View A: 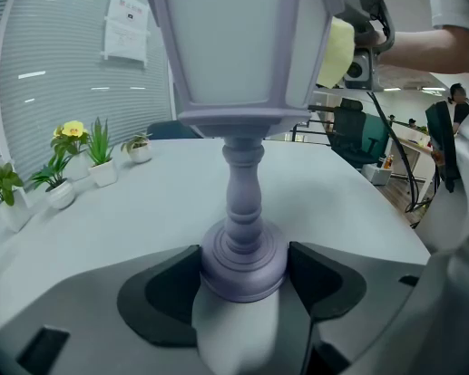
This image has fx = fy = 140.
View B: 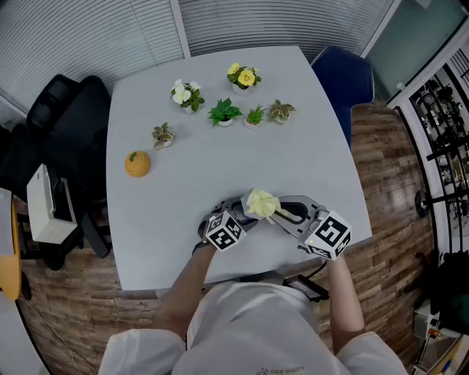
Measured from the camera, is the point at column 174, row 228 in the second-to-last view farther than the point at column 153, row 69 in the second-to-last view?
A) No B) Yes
A
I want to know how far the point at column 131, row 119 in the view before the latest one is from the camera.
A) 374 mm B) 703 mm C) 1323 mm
B
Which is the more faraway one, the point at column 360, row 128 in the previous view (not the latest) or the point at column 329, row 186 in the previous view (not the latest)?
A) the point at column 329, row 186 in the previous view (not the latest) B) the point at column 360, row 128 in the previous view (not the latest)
B
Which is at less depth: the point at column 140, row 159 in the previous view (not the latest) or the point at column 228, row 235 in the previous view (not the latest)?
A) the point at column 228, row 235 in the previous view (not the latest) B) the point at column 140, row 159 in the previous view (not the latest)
A
